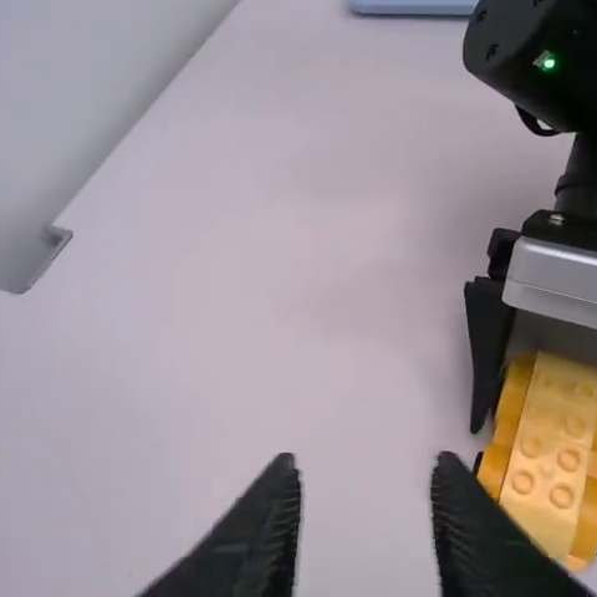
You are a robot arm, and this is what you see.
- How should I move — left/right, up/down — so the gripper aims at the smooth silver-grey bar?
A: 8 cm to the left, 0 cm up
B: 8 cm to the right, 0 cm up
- B
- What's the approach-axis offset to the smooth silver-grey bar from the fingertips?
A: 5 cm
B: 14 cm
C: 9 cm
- C
